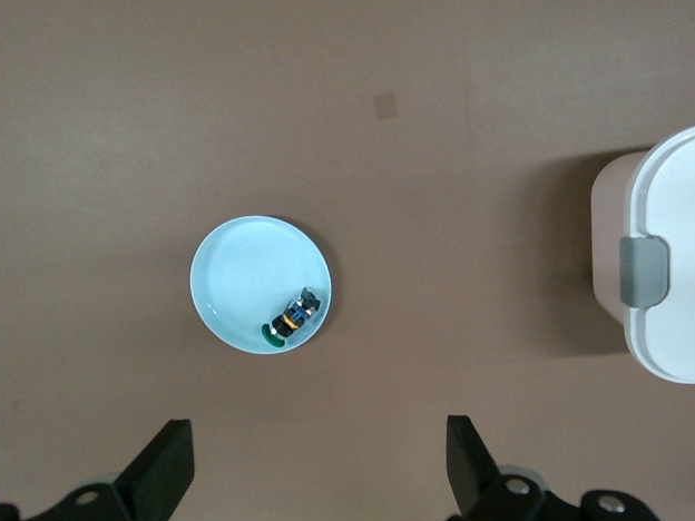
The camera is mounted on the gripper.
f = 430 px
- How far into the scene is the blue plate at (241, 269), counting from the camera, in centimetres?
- 56.9cm
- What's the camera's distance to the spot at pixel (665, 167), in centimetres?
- 35.7cm
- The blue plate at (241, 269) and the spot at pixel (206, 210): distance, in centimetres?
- 8.8cm
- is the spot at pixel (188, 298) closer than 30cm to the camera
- No
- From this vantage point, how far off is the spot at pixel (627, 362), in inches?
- 21.7in
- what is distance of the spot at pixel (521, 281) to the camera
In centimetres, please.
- 54.0cm
